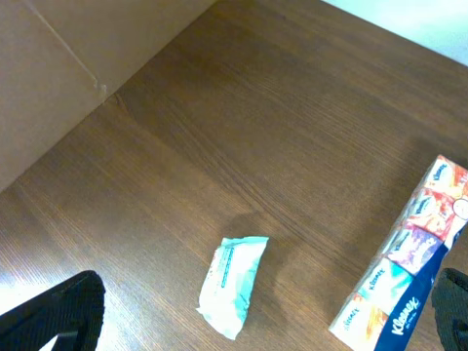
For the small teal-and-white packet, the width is 6 centimeters.
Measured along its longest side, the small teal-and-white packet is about 11 centimeters.
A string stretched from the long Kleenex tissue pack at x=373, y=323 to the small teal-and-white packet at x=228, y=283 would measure 17 centimeters.
